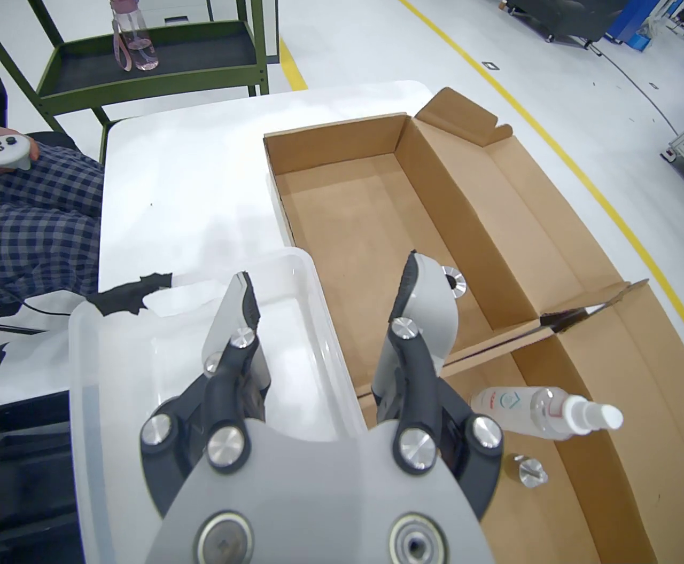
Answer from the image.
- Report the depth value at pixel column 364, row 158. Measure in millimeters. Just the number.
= 402
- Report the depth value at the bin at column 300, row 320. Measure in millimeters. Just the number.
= 298
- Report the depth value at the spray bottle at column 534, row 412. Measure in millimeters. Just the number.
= 183
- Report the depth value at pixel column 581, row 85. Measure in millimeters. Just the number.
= 1880
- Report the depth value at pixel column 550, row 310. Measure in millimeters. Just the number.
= 250
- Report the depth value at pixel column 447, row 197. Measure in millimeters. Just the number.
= 326
